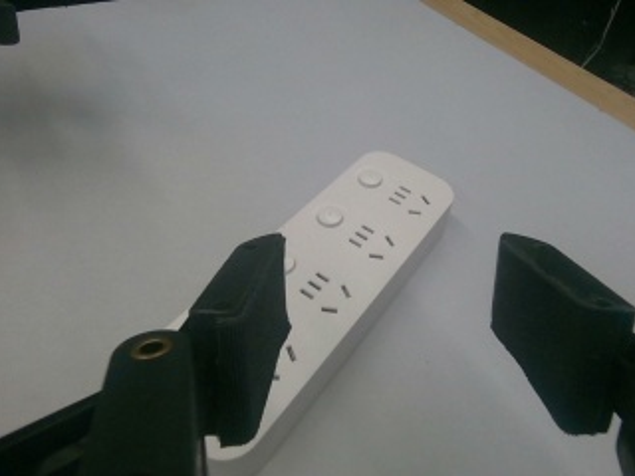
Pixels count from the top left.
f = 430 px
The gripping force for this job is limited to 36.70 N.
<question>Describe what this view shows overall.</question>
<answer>A white power strip with several sockets and round buttons lies on a pale, smooth table. Dark gripper fingers reach in from the lower left and right. A light wooden edge runs across the top right corner, with a dark area beyond it.</answer>
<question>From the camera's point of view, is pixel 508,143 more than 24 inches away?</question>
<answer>no</answer>
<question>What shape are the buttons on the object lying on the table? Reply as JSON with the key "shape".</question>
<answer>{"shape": "round"}</answer>
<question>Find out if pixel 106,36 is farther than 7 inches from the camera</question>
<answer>yes</answer>
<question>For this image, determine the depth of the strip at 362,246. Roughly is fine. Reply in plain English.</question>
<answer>The strip at 362,246 sits about 9 inches away.</answer>
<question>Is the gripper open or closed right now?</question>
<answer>The gripper is open.</answer>
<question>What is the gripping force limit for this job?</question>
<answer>36.70 N</answer>
